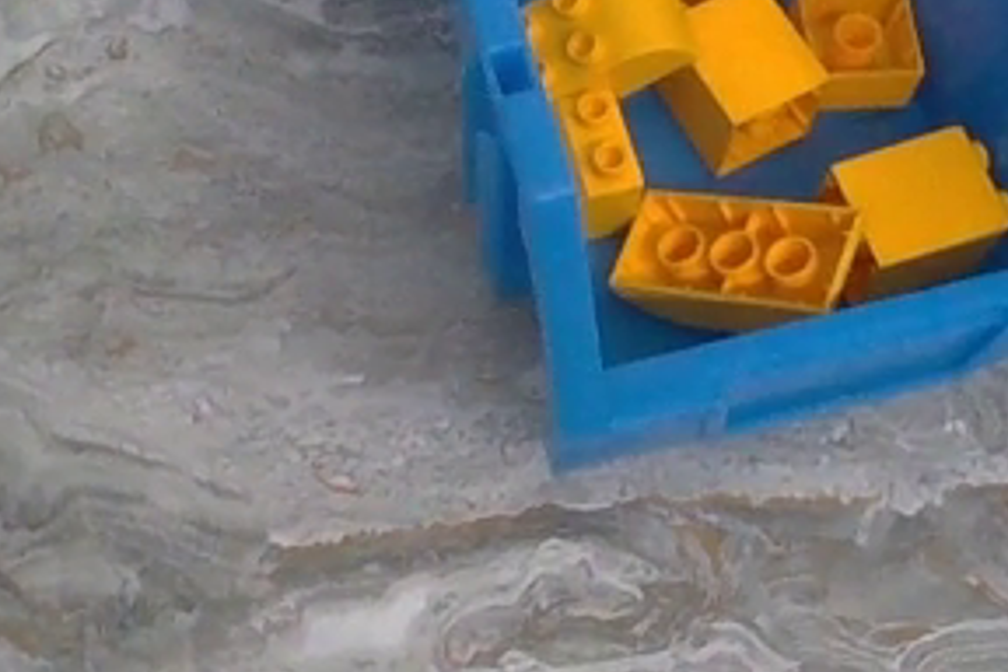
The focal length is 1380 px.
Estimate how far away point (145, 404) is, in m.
0.39
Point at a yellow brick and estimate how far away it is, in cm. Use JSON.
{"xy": [722, 264], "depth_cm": 37.2}
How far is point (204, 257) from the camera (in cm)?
40.6
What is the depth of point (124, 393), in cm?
39.2
